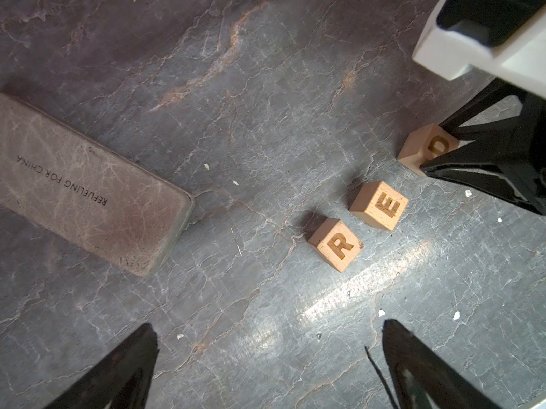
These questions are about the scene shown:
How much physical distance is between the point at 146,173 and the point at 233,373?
7.16 inches

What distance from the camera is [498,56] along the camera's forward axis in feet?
0.345

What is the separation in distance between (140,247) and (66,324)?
0.107m

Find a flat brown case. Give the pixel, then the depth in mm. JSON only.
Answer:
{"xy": [65, 181], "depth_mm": 163}

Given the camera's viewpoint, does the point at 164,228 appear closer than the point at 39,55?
Yes

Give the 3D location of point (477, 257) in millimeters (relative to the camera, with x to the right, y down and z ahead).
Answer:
(210, 51, 240)

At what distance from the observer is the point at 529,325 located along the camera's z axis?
0.808ft

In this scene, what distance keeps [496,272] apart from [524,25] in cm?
23.7

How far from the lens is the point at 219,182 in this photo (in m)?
0.210

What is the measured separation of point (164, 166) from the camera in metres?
0.205

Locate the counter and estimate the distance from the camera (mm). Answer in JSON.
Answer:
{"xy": [228, 106], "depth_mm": 211}

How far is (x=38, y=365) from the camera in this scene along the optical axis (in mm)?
193

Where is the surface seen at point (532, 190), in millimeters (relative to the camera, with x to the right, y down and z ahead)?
(148, -8, 133)

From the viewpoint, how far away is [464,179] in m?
0.188

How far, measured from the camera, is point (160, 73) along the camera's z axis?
204 millimetres

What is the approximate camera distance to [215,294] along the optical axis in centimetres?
21.0

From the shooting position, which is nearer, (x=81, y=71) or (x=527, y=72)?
(x=527, y=72)

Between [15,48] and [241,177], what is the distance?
0.217 meters
